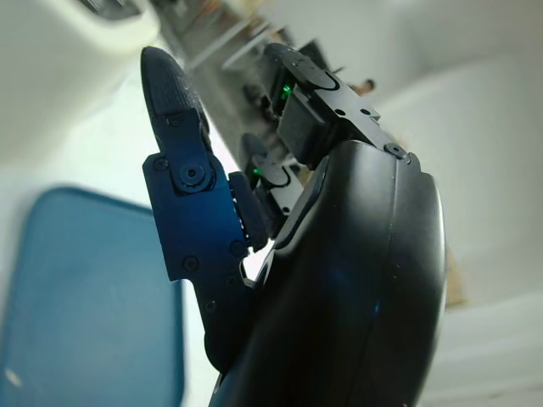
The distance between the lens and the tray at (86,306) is 23.2cm.
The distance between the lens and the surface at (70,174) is 27.0cm.
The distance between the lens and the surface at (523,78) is 292.0cm.
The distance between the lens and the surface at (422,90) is 365.8cm.
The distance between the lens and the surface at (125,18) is 19.3cm.
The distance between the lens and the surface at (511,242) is 321.6cm.
